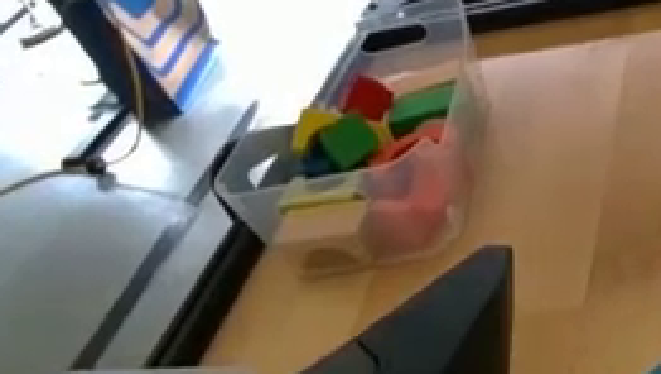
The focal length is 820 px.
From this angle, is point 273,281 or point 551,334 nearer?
point 551,334

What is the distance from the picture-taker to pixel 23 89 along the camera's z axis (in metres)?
3.813

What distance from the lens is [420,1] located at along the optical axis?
761mm

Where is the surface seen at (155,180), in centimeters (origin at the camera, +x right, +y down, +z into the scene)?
(-51.4, -2.4, 269.7)

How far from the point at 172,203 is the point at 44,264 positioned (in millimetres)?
389

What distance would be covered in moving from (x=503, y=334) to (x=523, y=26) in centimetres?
62.2

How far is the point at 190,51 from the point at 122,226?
85.0 cm

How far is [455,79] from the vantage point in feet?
1.927

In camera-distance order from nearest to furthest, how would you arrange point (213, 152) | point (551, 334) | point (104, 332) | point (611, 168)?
1. point (551, 334)
2. point (611, 168)
3. point (104, 332)
4. point (213, 152)

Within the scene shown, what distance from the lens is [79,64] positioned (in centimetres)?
379.0

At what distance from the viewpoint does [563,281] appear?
1.457ft

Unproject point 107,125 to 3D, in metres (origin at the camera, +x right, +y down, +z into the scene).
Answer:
(-0.745, -0.220, 3.071)

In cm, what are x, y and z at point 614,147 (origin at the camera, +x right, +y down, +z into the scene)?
(18.3, -2.4, 50.6)

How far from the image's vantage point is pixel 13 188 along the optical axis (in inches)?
120.64

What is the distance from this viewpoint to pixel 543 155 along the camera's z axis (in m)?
0.535

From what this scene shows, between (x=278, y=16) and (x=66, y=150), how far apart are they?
2.967 feet

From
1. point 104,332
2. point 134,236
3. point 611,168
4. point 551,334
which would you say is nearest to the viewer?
point 551,334

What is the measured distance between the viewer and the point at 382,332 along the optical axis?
0.076 m

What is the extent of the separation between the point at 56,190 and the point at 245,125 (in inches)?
25.92

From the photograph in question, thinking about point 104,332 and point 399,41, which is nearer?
point 399,41

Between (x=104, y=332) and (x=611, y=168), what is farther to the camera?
(x=104, y=332)

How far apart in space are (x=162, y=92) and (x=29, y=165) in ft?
1.819

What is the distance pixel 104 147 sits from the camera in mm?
3020
